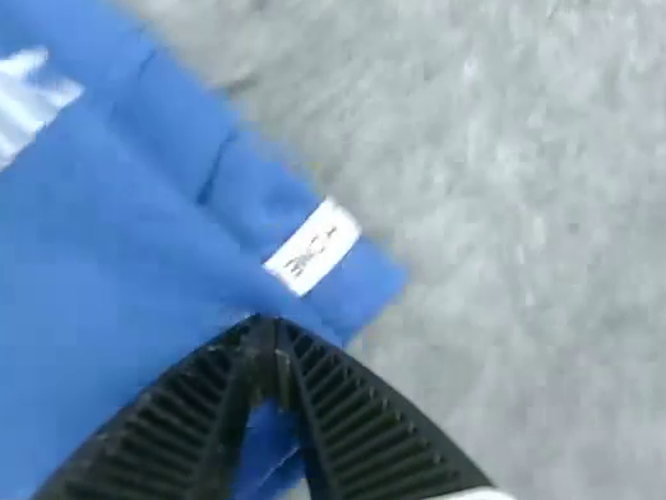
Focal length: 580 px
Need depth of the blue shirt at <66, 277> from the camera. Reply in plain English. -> I'd say 11.8cm.
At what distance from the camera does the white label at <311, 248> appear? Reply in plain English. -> The white label at <311, 248> sits about 12.3cm away.
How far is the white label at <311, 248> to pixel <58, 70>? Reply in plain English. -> Just about 6.0cm.
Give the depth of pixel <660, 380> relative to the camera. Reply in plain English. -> Close to 14.3cm.
